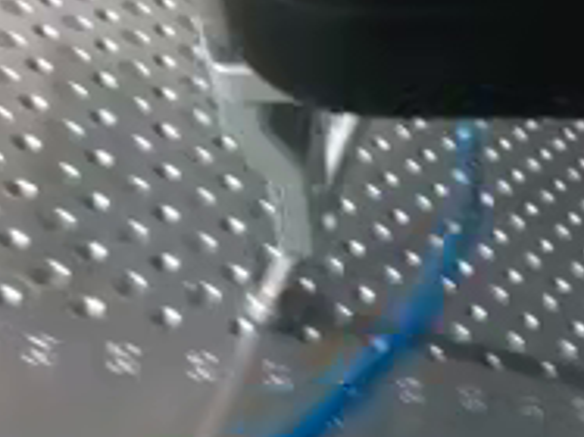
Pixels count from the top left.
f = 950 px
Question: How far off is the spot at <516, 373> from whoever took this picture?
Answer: 11.4 in

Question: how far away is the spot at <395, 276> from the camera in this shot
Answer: 12.0 in

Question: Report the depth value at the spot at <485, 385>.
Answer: 11.1 in

